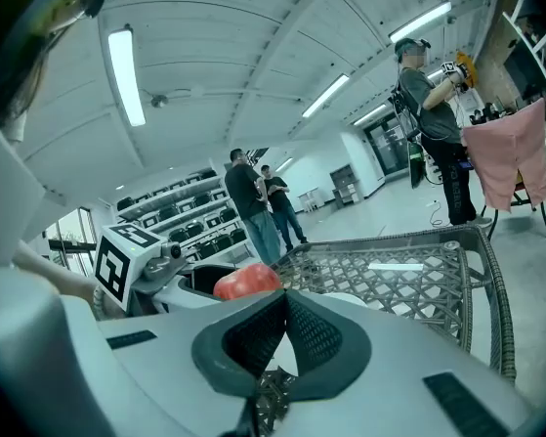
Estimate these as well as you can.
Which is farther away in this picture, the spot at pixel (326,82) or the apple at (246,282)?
spot at pixel (326,82)
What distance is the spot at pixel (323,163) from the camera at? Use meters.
4.581
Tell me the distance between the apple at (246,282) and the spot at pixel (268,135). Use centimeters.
431.1
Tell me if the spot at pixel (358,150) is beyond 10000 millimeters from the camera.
nope
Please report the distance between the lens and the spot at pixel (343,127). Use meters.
4.167
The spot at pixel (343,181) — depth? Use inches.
173.6
